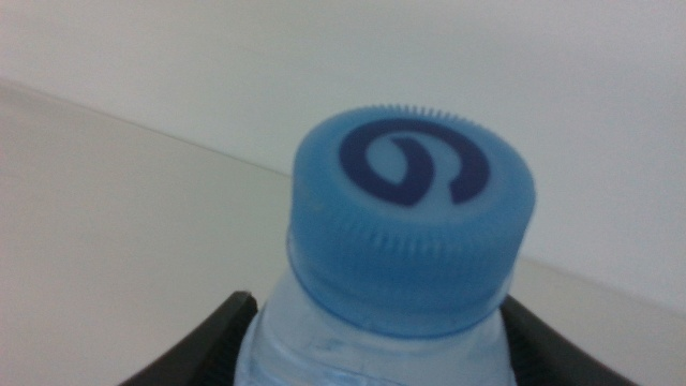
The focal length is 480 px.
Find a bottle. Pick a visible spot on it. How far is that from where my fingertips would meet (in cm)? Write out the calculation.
Where the fingertips would meet: at (369, 321), depth ≈ 11.9 cm
Bottle: at (413, 207), depth ≈ 39.0 cm
Ahead = object depth - fingertip depth = 39.0 - 11.9 = 27.1 cm
Right of the fingertips ≈ 5.0 cm
Down from the fingertips ≈ -1.9 cm
Total distance = √(ahead² + right² + down²) = √(27.1² + 5.0² + (-1.9)²) = 27.6 cm
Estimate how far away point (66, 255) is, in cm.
35.7
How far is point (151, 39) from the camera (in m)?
0.44
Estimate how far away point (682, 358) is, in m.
0.34
